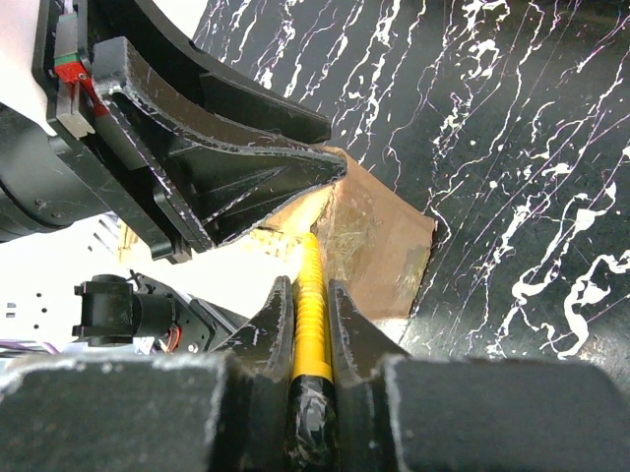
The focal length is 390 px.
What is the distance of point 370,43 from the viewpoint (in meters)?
0.47

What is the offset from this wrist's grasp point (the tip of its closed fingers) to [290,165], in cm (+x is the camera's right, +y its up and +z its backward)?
(-1.1, 5.4, -3.0)

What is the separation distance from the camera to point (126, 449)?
0.03m

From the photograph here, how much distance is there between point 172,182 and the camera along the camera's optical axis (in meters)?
0.14

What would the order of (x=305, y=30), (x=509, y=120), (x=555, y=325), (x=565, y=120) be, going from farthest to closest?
1. (x=305, y=30)
2. (x=509, y=120)
3. (x=565, y=120)
4. (x=555, y=325)

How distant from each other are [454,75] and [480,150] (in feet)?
0.30

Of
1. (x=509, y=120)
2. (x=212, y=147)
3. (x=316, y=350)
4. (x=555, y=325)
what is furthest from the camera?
(x=509, y=120)

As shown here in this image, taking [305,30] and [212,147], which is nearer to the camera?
[212,147]

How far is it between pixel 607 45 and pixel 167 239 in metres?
0.39

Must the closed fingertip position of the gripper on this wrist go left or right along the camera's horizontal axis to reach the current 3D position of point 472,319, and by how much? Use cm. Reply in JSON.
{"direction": "right", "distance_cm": 14.3}

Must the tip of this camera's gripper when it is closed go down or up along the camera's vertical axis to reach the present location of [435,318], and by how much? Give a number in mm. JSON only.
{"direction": "down", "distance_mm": 56}

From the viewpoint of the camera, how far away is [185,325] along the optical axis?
1.830 feet

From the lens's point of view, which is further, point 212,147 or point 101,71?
point 212,147

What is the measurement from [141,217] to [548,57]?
0.38 metres

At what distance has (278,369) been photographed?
7.0cm

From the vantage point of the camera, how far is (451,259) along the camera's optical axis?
373mm

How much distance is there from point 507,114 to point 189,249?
0.33 m

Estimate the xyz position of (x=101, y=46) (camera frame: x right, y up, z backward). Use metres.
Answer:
(-0.064, 0.057, -0.112)

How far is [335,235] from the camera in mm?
222

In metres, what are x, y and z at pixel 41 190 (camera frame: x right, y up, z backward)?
(-0.104, 0.019, -0.144)

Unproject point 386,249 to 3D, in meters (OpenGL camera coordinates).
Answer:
(0.050, -0.007, -0.288)

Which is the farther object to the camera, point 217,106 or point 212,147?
point 217,106

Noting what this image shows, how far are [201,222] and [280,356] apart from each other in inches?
4.17

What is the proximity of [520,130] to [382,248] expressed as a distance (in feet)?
0.64

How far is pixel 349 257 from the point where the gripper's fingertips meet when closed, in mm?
95

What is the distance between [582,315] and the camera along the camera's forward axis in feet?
1.01

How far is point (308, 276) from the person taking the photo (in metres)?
0.14
